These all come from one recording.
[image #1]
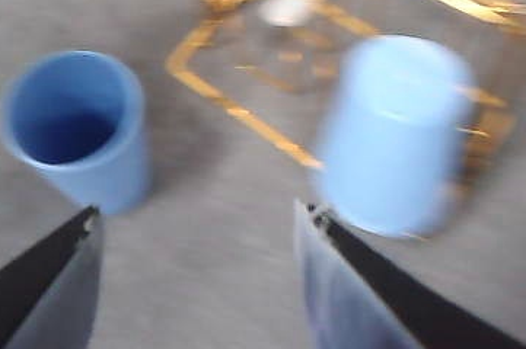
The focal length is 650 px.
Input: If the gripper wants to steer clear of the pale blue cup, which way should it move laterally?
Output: left
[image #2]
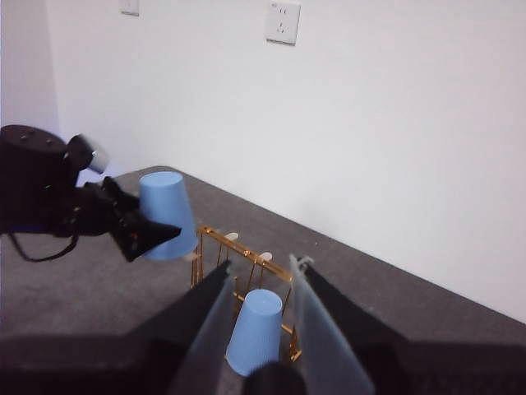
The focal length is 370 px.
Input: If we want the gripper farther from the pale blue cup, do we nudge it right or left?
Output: right
